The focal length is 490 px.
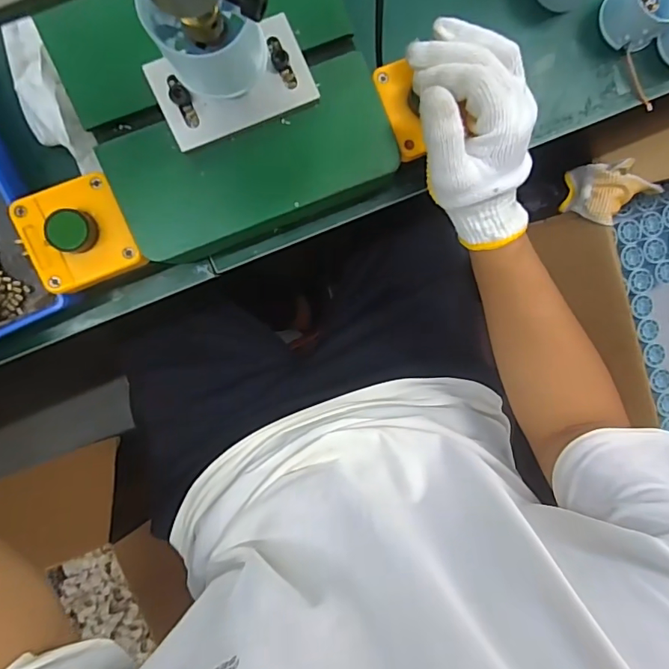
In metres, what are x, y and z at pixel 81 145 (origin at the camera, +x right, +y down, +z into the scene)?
(-0.178, -0.139, 0.370)

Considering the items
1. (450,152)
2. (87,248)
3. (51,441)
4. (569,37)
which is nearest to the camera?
(450,152)

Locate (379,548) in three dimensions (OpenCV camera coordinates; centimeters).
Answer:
(3.4, 14.1, 33.8)

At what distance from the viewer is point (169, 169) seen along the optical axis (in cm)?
33.6

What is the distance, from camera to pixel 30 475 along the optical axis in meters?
1.031

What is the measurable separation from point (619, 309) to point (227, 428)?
58.5cm

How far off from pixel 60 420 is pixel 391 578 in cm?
119.3

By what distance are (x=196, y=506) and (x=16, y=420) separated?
90.9cm

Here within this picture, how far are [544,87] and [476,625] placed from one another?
41.0cm

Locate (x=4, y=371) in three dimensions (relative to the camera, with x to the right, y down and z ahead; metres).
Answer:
(-0.743, 0.074, 1.250)

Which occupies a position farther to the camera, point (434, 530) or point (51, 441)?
point (51, 441)

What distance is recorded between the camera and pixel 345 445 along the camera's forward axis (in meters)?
0.480

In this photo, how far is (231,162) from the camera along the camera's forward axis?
337 mm

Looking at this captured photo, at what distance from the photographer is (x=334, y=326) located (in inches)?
24.17

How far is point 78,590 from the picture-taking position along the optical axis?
116.4 centimetres

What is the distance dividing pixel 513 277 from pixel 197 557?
1.390 ft

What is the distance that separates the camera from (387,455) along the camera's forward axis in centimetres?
45.0

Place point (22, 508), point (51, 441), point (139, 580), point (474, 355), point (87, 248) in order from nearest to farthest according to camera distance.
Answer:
point (87, 248), point (474, 355), point (139, 580), point (22, 508), point (51, 441)

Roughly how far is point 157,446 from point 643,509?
496mm

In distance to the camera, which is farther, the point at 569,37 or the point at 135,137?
the point at 569,37

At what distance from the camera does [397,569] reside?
0.313 meters

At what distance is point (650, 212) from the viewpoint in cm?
99.8

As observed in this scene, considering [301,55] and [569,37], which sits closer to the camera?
[301,55]
